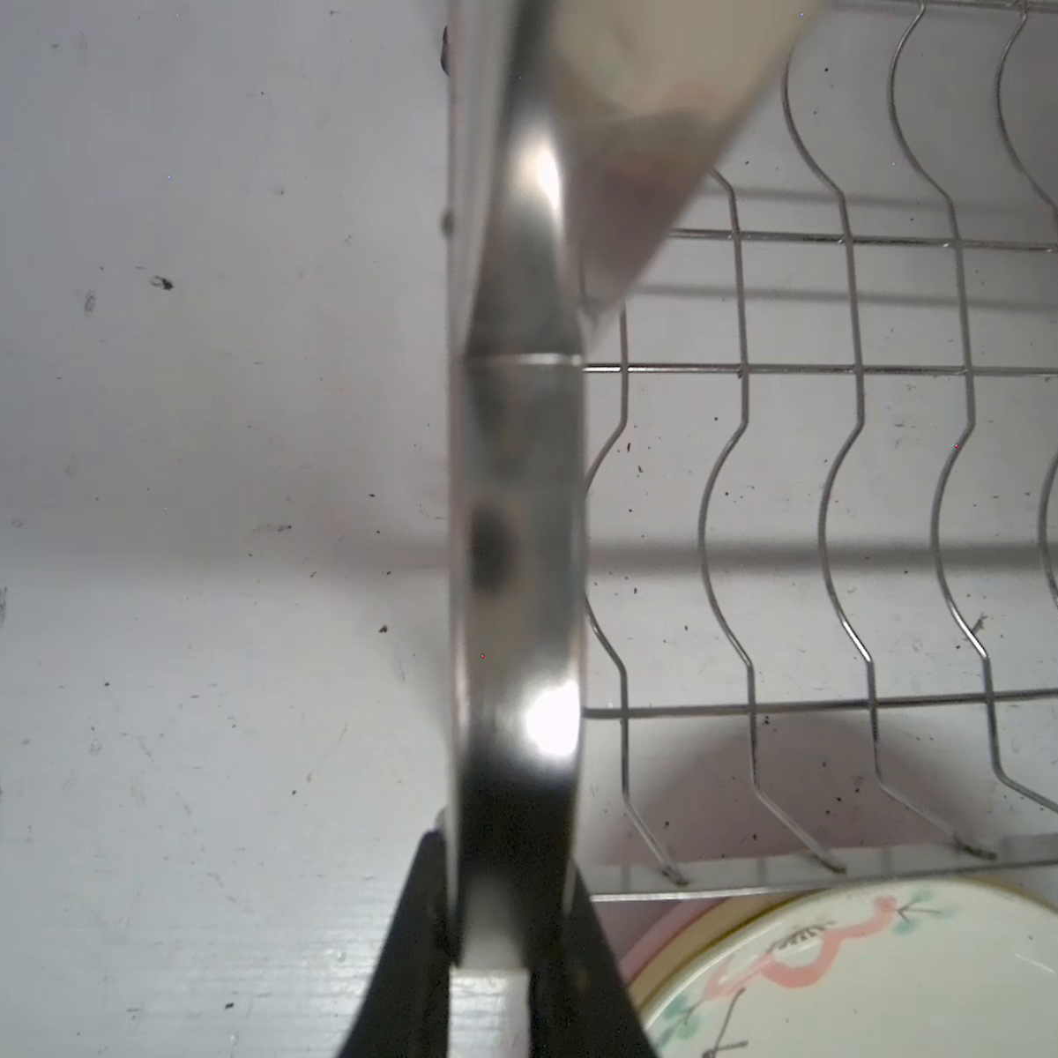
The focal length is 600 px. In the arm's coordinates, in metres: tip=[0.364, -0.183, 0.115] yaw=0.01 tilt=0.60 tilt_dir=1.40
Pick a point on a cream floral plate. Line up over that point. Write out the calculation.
Cream floral plate: at (925, 967)
Where the gripper would land: (445, 724)
Gap right in the picture ~ 0.132 m
Gap up in the picture ~ -0.059 m
Picture right, in the arm's axes = (cos(yaw), sin(yaw)) = (cos(0.01), sin(0.01)) = (1.000, 0.010)
Picture up, in the arm's axes = (-sin(yaw), cos(yaw)) = (-0.010, 1.000)
Move = gap right * picture right + gap up * picture up = 0.132 * (1.000, 0.010) + (-0.059) * (-0.010, 1.000) = (0.133, -0.058) m
Goal = tip + move = (0.364, -0.183) + (0.133, -0.058) = (0.497, -0.241) m
Distance to move = sqrt(0.133**2 + (-0.058)**2) = 0.145 m
Lined up before moving (within 0.02 m)? 0.145 >= 0.02, so no
